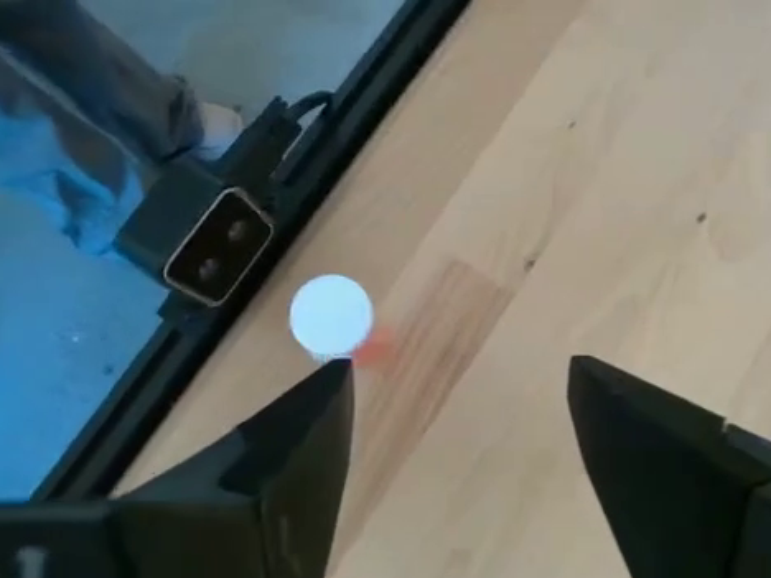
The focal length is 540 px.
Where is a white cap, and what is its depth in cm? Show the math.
Pixel: (331, 310)
Opposite edges: (302, 286), (360, 345)
Apparent span = √((360 - 302)² + (345 - 286)²) = 83 px
True span ≈ 2.7 cm
Depth = focal length · true span / apparent span = 540 · 2.7 / 83 = 17.6 cm
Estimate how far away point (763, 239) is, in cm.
22.1
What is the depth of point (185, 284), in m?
0.200
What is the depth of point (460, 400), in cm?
21.9
